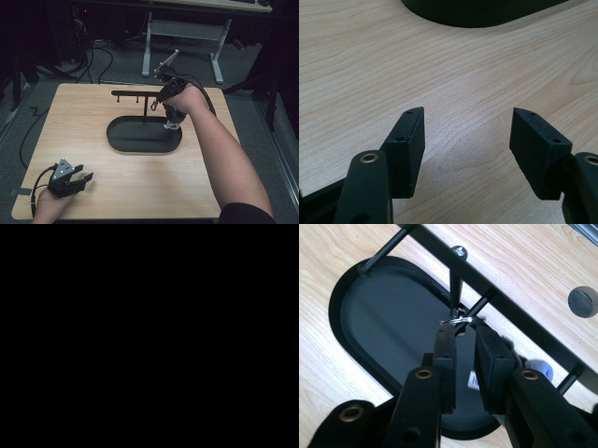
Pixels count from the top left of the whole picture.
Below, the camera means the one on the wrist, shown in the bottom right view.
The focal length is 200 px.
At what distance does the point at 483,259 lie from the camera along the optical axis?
1.038 ft

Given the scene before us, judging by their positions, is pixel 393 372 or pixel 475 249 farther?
pixel 475 249

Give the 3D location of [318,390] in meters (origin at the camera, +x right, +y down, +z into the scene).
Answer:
(-0.190, 0.081, 0.296)

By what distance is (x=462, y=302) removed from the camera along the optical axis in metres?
0.31

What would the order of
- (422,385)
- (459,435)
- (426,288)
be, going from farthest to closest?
(426,288), (459,435), (422,385)

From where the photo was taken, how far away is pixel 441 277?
31.2cm

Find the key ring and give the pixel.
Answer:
(454, 322)

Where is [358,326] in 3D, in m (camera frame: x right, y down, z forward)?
(-0.136, -0.015, 0.306)

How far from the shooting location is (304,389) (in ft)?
0.97

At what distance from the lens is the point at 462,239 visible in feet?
1.05

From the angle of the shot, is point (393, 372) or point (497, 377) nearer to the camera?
point (497, 377)

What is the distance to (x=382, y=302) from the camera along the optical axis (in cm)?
30.9

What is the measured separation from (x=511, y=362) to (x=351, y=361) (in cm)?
28.1

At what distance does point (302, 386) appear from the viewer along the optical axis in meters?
0.30

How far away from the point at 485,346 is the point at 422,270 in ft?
0.83

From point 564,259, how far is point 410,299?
24.8 centimetres

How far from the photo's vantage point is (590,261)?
0.31 meters

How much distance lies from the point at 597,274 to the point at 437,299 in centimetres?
25.1
